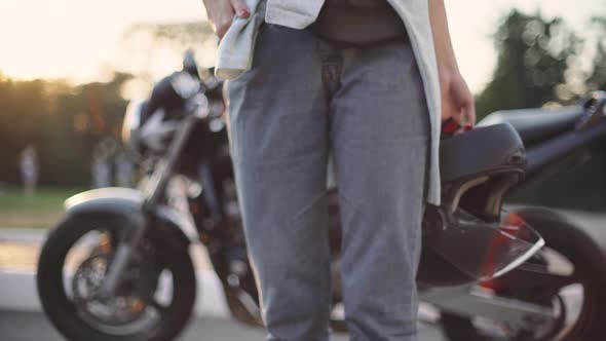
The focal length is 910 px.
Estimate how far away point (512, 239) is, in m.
2.820
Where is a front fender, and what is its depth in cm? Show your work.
Position in the image: (128, 210)
Endpoints: (68, 198), (194, 226)
Size in the image = sqrt((194 - 68)^2 + (226 - 198)^2) = 129 px
Physical size: about 51.9 cm
Depth = focal length * physical size / size in the image = 910 * 51.9 / 129 = 366.1 cm
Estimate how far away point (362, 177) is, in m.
2.453
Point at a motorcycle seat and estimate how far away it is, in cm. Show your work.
Position in the image: (537, 122)
Endpoints: (478, 124), (577, 120)
Size in the image = sqrt((577 - 478)^2 + (124 - 120)^2) = 99 px
Physical size: about 36.6 cm
Depth = focal length * physical size / size in the image = 910 * 36.6 / 99 = 336.4 cm
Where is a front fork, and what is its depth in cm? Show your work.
Position in the image: (123, 258)
Endpoints: (103, 297), (144, 210)
Size in the image = sqrt((144 - 103)^2 + (297 - 210)^2) = 96 px
Physical size: about 37.9 cm
Depth = focal length * physical size / size in the image = 910 * 37.9 / 96 = 359.3 cm
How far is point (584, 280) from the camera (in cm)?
321.4
